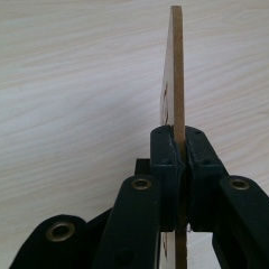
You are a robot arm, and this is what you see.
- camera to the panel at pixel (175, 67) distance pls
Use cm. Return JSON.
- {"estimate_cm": 9.7}
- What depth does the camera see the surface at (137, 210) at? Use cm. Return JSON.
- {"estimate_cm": 6.4}
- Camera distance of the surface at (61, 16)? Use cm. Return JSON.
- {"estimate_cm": 29.3}
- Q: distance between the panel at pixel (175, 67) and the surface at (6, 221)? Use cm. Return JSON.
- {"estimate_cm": 21.7}
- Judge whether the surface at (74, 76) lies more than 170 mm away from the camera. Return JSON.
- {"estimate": true}
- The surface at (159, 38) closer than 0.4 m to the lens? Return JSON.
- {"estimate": true}
